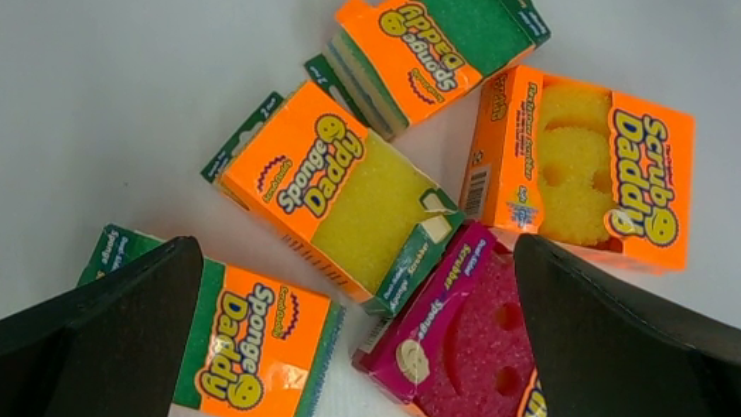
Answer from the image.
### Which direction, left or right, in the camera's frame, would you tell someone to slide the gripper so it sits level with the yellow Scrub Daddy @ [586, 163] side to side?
right

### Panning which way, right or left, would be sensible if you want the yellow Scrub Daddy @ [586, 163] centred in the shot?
right

